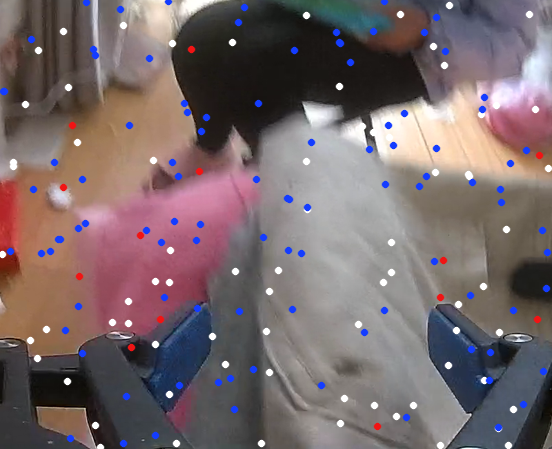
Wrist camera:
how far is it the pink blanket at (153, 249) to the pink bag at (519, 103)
1448 mm.
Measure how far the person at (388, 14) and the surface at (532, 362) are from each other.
749 mm.
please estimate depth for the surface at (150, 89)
1250 mm.
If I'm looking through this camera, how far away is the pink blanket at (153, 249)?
307 mm.
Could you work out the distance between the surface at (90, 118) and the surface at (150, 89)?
198 mm.
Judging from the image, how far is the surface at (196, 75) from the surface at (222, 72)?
42 mm.
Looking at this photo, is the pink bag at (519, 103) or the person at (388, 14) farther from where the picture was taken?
The pink bag.
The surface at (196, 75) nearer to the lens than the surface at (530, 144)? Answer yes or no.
Yes.
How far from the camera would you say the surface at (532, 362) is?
82 mm.
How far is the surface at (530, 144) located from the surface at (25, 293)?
1447 mm.
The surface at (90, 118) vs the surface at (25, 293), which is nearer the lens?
The surface at (25, 293).
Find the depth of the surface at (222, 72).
689 mm.
